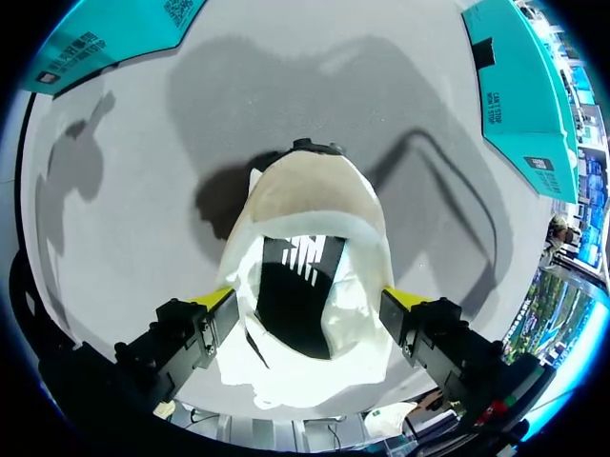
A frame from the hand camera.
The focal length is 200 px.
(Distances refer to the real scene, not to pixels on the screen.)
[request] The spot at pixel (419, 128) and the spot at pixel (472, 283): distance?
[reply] 267 mm
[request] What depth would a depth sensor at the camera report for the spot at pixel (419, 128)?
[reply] 177 mm
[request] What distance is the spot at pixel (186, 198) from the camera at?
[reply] 161 mm
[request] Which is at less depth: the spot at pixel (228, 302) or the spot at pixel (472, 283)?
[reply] The spot at pixel (228, 302)
